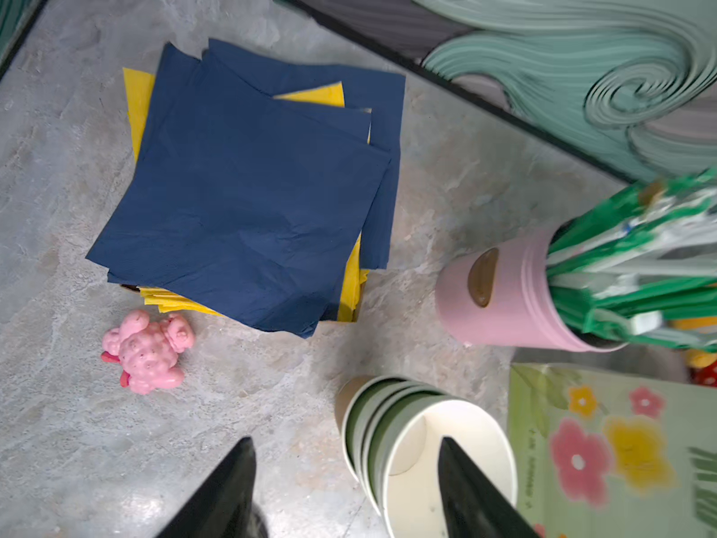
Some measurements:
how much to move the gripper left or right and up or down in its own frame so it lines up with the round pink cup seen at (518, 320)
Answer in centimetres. 15.0 right, then 5.9 down
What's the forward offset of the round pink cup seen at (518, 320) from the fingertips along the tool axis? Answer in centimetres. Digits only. 15.1
